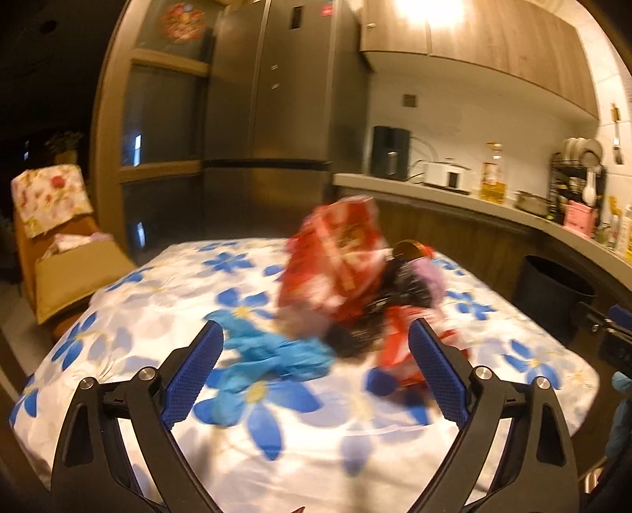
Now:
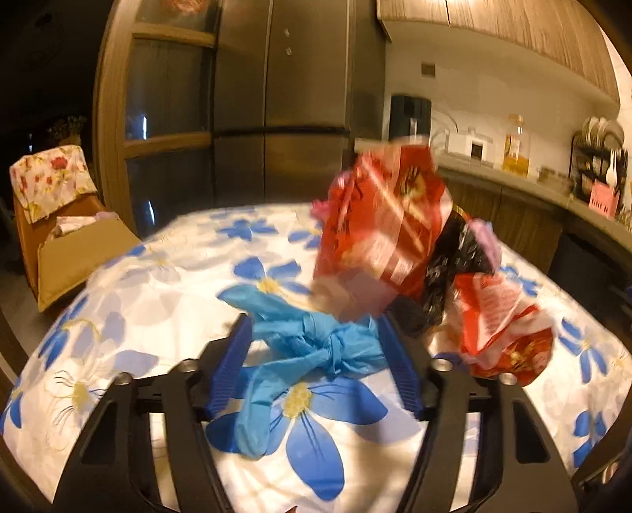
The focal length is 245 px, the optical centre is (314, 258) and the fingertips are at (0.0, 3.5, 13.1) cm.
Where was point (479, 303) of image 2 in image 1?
[403, 328]
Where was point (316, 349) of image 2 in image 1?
[269, 357]
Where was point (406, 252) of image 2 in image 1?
[341, 290]
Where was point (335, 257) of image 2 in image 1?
[287, 293]
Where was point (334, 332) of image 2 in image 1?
[283, 346]
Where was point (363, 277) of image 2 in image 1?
[308, 308]
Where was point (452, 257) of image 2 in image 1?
[396, 290]
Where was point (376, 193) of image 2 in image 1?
[320, 244]
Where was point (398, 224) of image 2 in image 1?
[336, 268]
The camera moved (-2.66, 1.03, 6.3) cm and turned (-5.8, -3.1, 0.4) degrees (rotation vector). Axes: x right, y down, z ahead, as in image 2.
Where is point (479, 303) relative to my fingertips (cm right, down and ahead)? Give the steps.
Same point in image 1: (403, 328)
Lens distortion: too large to triangulate
Depth by eye ≈ 14.8 cm
Right of the camera ≈ 12.2 cm
Down from the camera ≈ 3.3 cm
From the fingertips = (right, down, depth) - fingertips = (12.2, 3.3, 14.8) - (0.0, 3.5, 13.1) = (12.2, -0.2, 1.7) cm
Would closing now pinch that exact spot? no
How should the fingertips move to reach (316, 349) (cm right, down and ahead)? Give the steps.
Same point in image 1: (269, 357)
Lens distortion: too large to triangulate
Depth by eye ≈ 13.3 cm
Right of the camera ≈ 0.1 cm
Down from the camera ≈ 5.2 cm
From the fingertips = (right, down, depth) - fingertips = (0.1, 5.2, 13.3) - (0.0, 3.5, 13.1) = (0.1, 1.7, 0.2) cm
Would closing now pinch that exact spot? maybe
